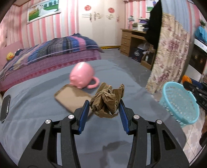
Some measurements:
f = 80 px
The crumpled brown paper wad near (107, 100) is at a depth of 0.1 m.
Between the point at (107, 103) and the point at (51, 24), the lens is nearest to the point at (107, 103).
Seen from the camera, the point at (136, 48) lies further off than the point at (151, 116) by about 1.5 m.
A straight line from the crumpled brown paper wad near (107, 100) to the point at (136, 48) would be 2.0 m long.
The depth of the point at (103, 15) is 1.8 m.
